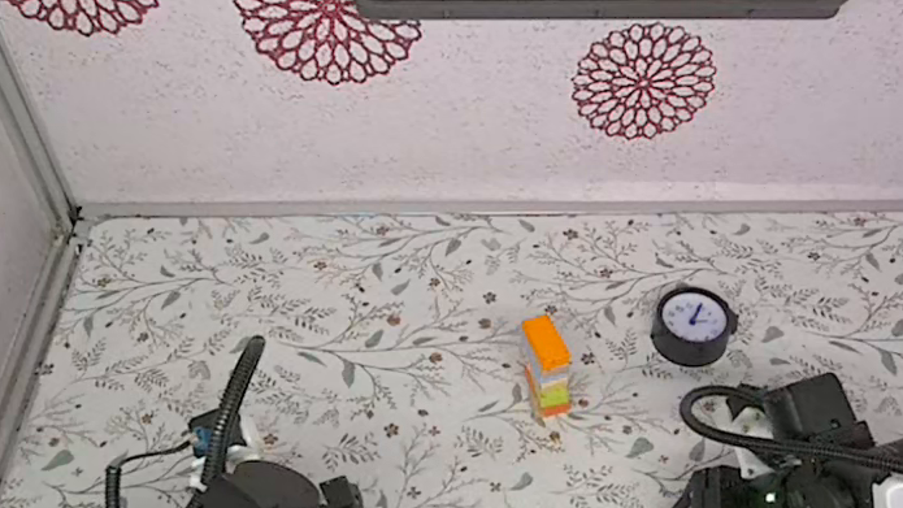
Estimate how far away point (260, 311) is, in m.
1.14
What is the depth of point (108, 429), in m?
1.03
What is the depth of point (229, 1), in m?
1.06
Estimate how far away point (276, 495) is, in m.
0.58
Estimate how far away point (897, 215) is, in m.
1.24
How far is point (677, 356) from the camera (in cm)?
108.9
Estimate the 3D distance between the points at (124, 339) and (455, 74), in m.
0.49
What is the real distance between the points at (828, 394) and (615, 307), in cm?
40.8
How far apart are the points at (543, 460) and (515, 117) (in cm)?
43.3
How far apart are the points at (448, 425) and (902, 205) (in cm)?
67.7
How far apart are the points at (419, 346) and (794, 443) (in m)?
0.47
